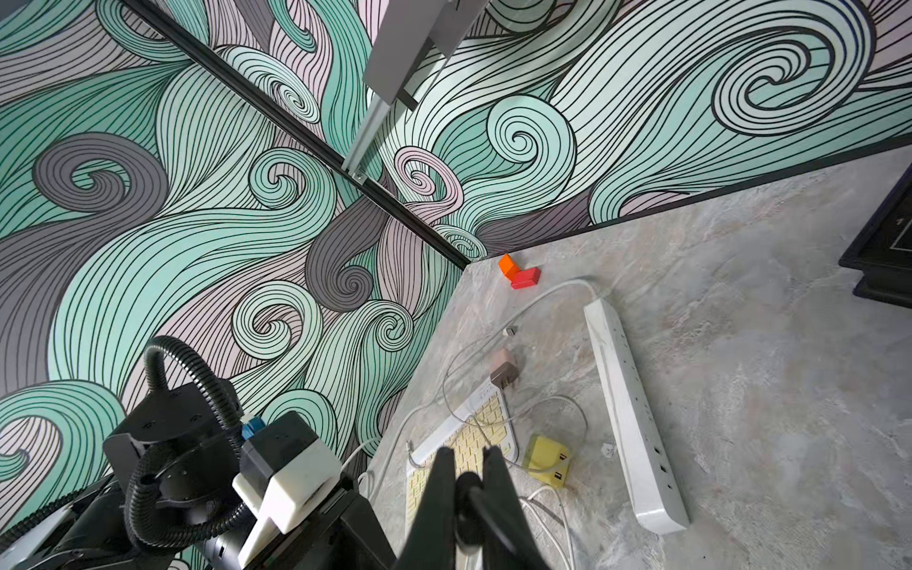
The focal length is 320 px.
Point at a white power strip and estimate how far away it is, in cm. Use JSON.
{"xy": [653, 491], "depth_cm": 25.6}
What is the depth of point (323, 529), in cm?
22.1
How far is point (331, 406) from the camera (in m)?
0.76
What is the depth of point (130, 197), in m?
0.61
